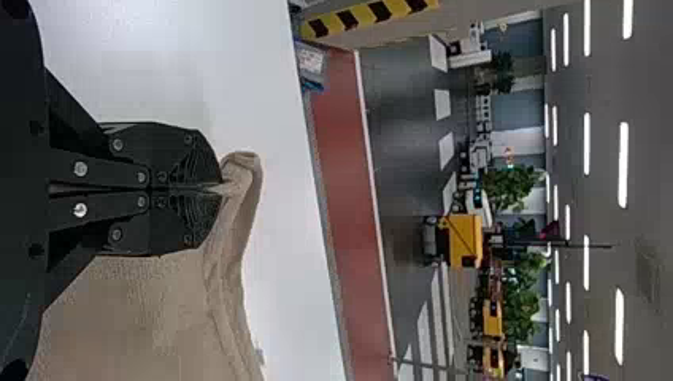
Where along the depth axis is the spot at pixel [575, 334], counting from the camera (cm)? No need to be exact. 862 centimeters
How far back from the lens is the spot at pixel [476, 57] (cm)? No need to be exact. 803 centimeters
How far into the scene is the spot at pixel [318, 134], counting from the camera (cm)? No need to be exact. 219 centimeters
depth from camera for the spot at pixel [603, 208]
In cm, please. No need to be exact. 607 centimeters
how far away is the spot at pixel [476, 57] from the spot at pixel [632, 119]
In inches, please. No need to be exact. 160 inches
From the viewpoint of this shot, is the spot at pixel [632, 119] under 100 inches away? no
